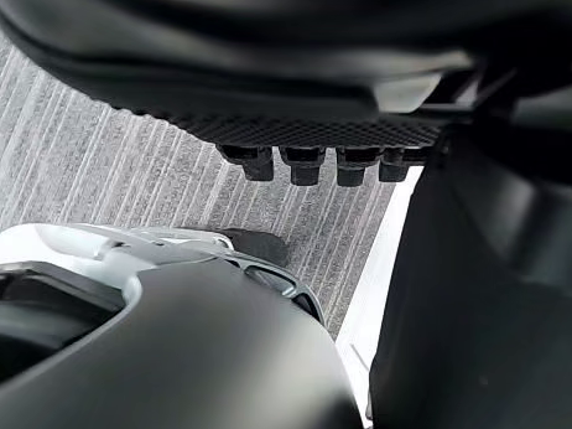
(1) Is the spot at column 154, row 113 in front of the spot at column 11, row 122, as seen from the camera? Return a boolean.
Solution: true
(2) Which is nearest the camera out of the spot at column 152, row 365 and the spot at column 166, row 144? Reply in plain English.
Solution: Going with the spot at column 152, row 365.
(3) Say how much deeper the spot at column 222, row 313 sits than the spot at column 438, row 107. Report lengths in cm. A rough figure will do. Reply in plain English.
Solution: It's 2 cm farther away.
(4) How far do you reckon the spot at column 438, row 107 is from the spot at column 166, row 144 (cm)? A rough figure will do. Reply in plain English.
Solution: Somewhere around 57 cm.
